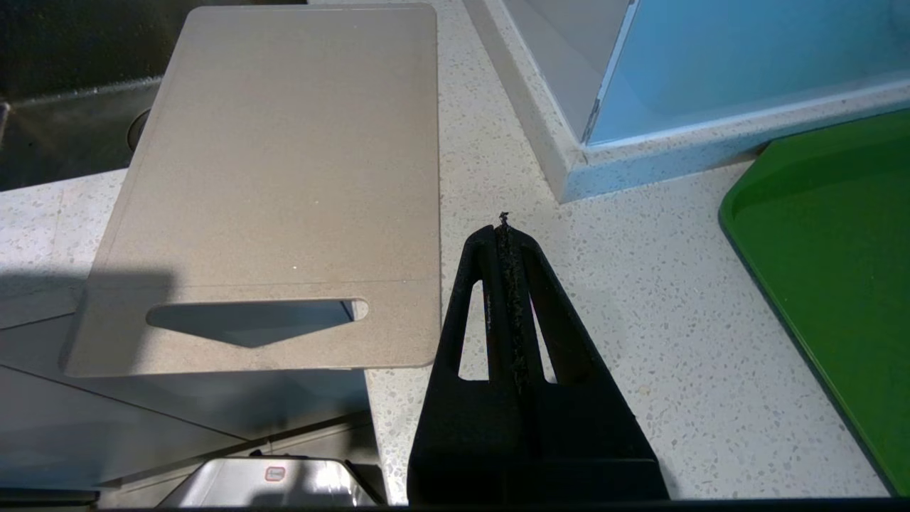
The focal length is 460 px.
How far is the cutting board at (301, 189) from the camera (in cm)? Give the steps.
Real size ~ 25.7 cm
Endpoints: (119, 192), (438, 187)
Size in pixels = sqrt((438 - 119)**2 + (192 - 187)**2) = 319 px
Depth = focal length * real size / size in pixels = 460 * 25.7 / 319 = 37.1 cm
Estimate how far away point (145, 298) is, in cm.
32.3
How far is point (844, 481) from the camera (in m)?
0.260
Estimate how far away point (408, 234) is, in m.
0.344
